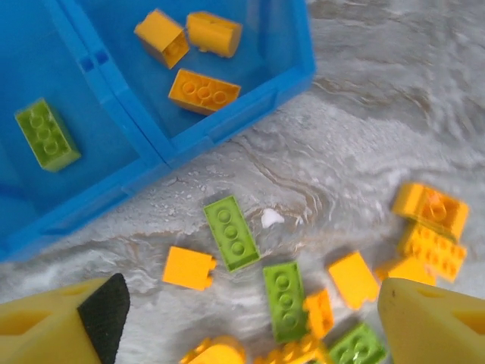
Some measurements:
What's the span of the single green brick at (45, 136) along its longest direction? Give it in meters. Roughly 0.070 meters at its longest.
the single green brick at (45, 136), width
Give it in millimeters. Looks like 36 millimeters.
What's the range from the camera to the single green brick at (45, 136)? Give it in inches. I'd say 11.3 inches.
